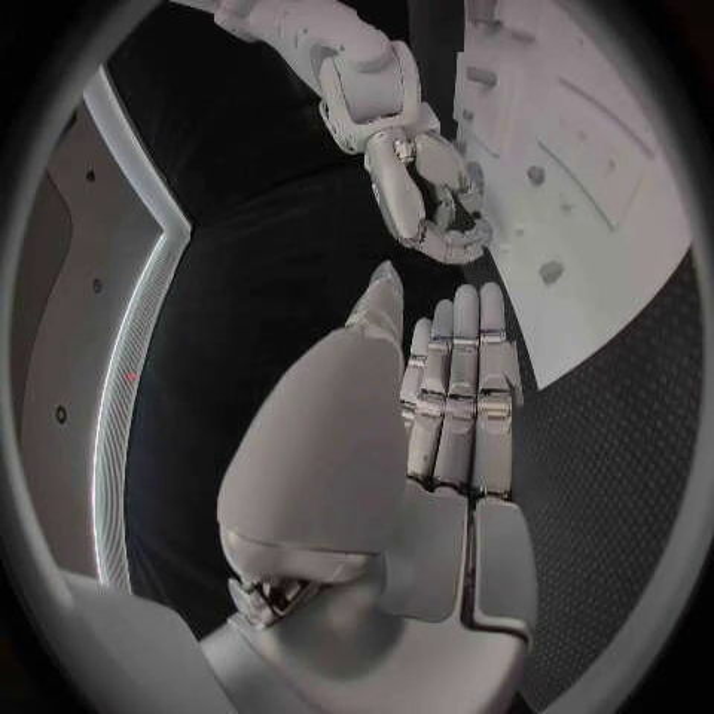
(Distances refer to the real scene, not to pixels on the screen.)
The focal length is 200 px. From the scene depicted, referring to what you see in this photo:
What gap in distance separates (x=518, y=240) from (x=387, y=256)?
0.726 m

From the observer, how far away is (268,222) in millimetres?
1127

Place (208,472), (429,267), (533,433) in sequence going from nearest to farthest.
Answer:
(533,433) → (208,472) → (429,267)

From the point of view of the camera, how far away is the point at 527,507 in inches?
8.85

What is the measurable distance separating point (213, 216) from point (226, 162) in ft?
1.366

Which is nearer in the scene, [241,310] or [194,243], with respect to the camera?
[241,310]

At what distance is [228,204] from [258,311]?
110.4 centimetres

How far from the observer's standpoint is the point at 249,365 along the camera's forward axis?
0.757 meters

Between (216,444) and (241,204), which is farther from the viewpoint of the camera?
(241,204)

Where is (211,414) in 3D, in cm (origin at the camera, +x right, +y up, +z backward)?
(-61.6, -18.9, -69.5)

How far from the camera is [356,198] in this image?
110.0 centimetres

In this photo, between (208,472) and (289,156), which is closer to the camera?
(208,472)

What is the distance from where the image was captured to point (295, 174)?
1.261m

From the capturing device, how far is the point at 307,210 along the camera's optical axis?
1.110 m

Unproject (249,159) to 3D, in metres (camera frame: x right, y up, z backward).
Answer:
(-0.810, 1.137, -1.072)

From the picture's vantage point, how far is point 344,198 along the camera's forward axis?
1.113 meters

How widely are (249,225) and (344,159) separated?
0.794 m

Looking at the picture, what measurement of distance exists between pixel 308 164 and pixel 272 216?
1.482 feet

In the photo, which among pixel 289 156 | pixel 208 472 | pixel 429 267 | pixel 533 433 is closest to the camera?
pixel 533 433

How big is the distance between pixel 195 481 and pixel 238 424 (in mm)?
287

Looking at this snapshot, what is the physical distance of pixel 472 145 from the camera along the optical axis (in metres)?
0.242

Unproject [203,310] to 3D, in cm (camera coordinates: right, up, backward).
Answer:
(-88.1, 20.9, -92.0)

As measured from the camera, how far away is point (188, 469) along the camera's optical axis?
60.9cm
